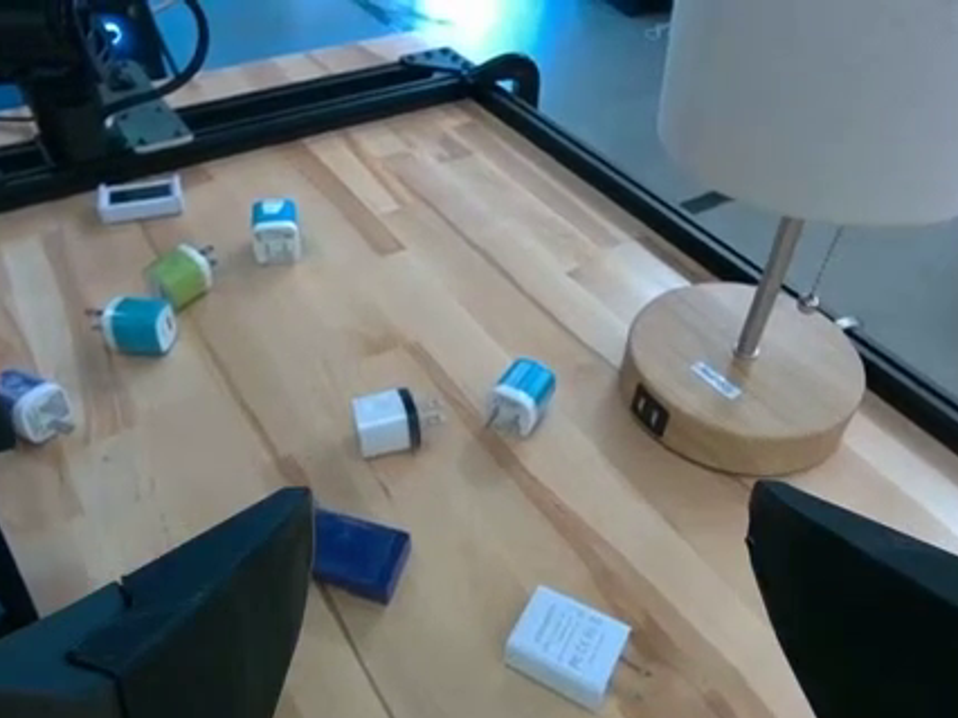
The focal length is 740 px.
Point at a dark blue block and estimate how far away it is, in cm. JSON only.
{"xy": [360, 550], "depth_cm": 35.8}
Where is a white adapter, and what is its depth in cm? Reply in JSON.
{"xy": [565, 640], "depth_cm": 32.2}
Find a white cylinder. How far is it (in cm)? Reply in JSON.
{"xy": [851, 111], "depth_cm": 26.5}
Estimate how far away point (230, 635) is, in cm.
7.8
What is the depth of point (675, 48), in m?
0.311
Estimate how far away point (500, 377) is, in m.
0.469
